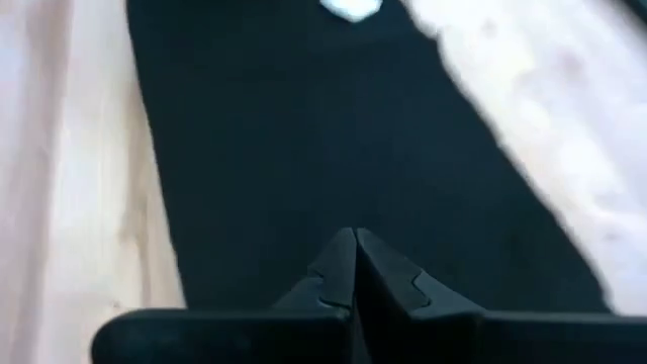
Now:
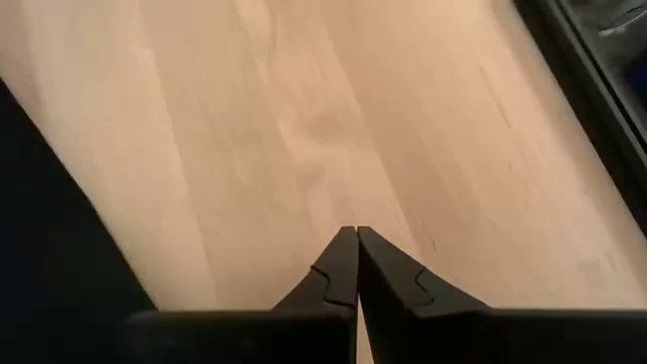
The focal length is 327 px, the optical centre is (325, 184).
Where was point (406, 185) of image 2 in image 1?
out of view
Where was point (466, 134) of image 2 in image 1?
out of view
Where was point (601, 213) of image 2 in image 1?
out of view
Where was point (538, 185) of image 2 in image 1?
out of view
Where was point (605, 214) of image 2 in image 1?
out of view
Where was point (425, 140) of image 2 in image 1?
out of view
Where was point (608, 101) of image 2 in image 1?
out of view
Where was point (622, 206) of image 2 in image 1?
out of view
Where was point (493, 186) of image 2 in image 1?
out of view
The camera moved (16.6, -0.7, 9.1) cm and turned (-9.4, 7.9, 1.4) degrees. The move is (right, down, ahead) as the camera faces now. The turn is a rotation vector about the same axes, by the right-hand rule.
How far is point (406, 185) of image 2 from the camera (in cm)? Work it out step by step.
Same point in image 1: out of view, so can't triangulate
Estimated depth ≈ 16.9 cm
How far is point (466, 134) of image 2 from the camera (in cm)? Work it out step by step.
Same point in image 1: out of view, so can't triangulate
Estimated depth ≈ 19.1 cm
